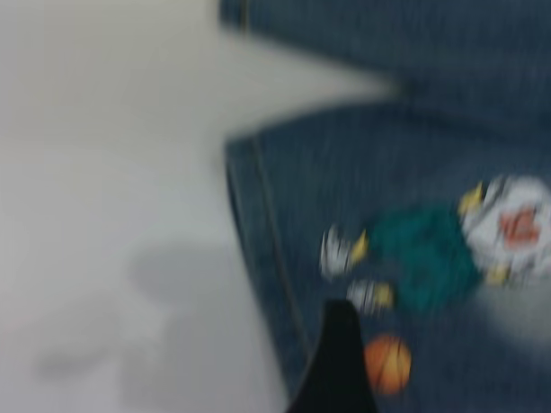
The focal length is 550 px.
Estimate how far the spot at (394, 368) lies from the spot at (62, 4) in the physical scene. Measure in cm. -> I get 26.1cm.
Along the viewing direction, how far away is the spot at (162, 345)? Measure in cm. -> Looks like 26.9cm.
camera to the spot at (62, 4) distance pls
Measure in cm. -> 30.1cm from the camera.
Let me know the depth of the spot at (216, 327). Measure in cm. -> It's about 27.5cm away.
